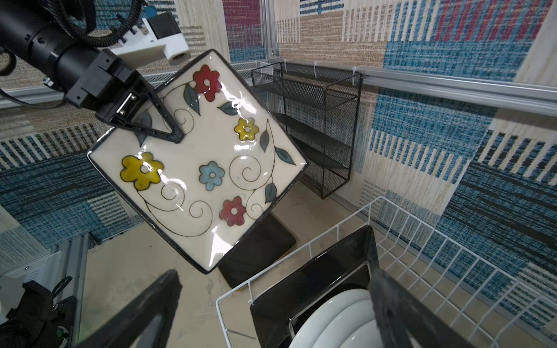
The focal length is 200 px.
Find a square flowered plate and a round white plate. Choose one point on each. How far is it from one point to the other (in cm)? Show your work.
Square flowered plate: at (202, 186), depth: about 27.5 cm
Round white plate: at (329, 309), depth: about 24.7 cm
Gap across the image: about 22.4 cm
Depth gap = 27.5 - 24.7 = 2.8 cm
Distance = sqrt(gap across the image^2 + depth gap^2) = sqrt(22.4^2 + 2.8^2) = 22.6 cm
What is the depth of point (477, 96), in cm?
31.1
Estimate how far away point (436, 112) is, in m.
0.40
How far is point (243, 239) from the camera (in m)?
0.29
